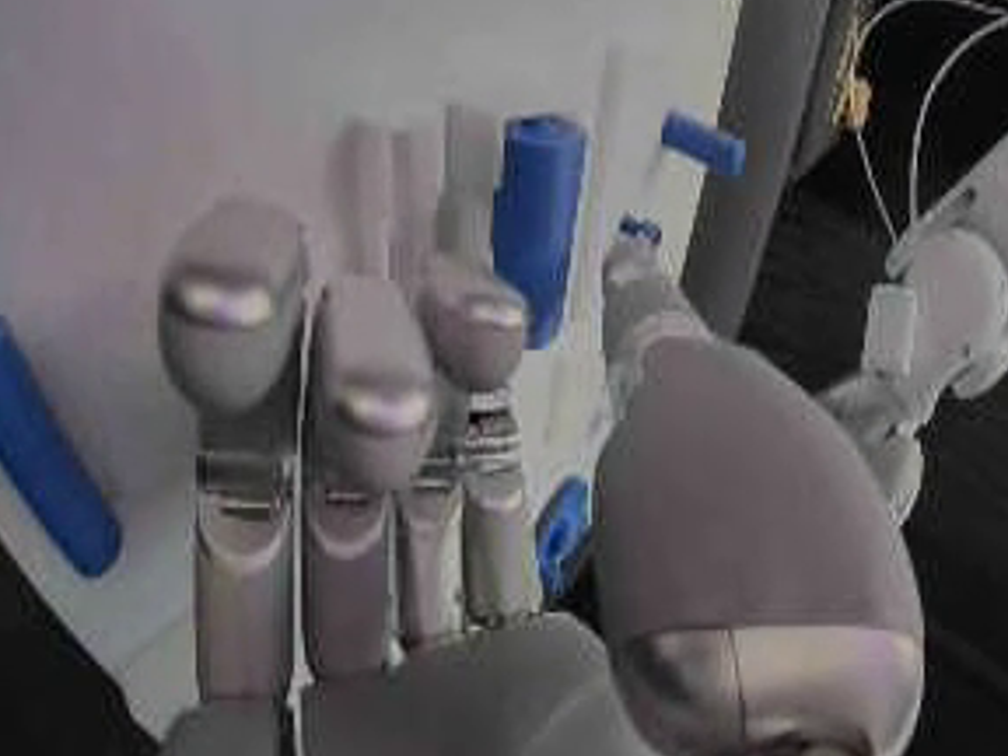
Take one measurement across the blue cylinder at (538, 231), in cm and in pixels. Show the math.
True span ≈ 2.4 cm
Edges: (495, 226), (571, 236)
Span in the image = √((571 - 495)² + (236 - 226)²) = 77 px
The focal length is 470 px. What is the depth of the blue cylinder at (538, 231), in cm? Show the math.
Depth = focal length × true span / span in the image = 470 × 2.4 / 77 = 14.6 cm
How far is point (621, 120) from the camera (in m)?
0.207
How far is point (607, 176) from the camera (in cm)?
21.3
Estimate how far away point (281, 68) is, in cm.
9.1
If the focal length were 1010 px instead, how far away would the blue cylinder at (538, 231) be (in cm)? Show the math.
Depth = focal length × true span / span in the image = 1010 × 2.4 / 77 = 31.5 cm
